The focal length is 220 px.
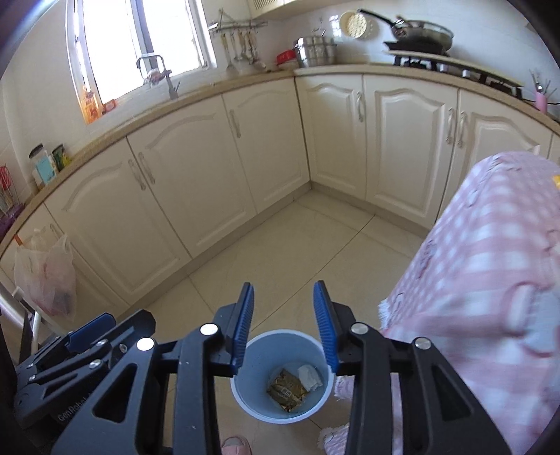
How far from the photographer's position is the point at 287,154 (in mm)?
1142

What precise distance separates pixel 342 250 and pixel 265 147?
2.078 feet

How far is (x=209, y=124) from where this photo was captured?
77.8cm

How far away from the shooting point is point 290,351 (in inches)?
22.45

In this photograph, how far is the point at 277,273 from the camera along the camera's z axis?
97.0 centimetres

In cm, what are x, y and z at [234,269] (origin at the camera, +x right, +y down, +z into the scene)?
(-23.3, 17.1, 103.3)

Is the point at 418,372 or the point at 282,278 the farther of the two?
the point at 282,278

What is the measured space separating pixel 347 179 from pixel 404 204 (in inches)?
13.60

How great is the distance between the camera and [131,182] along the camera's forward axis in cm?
66.4

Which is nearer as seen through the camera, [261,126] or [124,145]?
[124,145]

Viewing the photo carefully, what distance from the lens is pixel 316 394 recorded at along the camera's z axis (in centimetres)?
52.2

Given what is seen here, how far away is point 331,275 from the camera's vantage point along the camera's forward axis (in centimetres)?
90.7

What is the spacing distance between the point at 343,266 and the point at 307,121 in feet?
2.59

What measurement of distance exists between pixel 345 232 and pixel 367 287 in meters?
0.34

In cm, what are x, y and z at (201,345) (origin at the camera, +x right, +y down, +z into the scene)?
(-2.8, 3.8, 6.4)

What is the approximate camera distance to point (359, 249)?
3.231 ft

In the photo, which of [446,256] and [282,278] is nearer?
[446,256]
